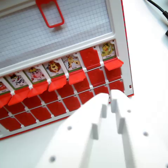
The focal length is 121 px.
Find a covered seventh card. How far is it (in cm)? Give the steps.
Pixel: (89, 57)
Edge pixels: (87, 48), (93, 68)
Apparent size = √((93 − 87)² + (68 − 48)²) = 21 px
Physical size ≈ 3.4 cm
Distance from the camera = focal length × physical size ÷ apparent size = 121 × 3.4 ÷ 21 = 19.6 cm
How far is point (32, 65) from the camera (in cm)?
18.1
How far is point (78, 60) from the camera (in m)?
0.200
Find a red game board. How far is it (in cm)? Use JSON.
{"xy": [118, 42], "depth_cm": 18.8}
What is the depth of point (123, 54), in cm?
20.1
